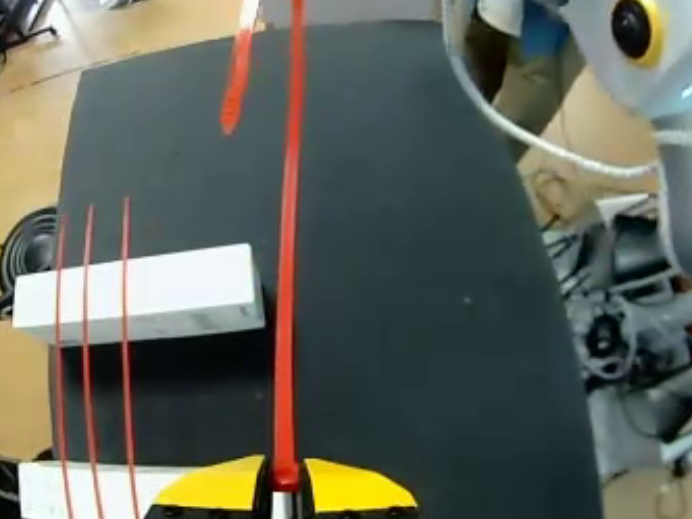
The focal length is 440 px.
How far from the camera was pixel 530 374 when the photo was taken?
0.516m

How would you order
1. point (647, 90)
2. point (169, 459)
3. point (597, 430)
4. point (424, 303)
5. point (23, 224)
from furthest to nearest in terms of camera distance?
1. point (597, 430)
2. point (23, 224)
3. point (424, 303)
4. point (169, 459)
5. point (647, 90)

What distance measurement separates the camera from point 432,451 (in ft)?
1.552

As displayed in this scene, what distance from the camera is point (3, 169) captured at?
1.464 meters

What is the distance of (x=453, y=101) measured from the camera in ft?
2.218

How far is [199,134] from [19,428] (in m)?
1.230

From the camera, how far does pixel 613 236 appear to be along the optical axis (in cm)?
110.2

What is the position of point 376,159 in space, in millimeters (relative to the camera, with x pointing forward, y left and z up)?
(619, -45, 142)

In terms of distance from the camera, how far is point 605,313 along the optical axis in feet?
3.756

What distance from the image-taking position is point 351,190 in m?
0.596

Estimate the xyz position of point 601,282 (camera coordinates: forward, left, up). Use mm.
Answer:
(1118, -738, -60)

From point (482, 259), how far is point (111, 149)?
0.570m

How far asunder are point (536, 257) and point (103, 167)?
64.8 cm

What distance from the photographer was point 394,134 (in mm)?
639

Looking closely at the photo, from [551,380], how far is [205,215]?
0.506m

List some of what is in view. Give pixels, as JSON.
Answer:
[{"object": "red tape", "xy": [286, 234]}]

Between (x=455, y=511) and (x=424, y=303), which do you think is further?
(x=424, y=303)

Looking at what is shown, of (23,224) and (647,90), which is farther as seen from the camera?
(23,224)
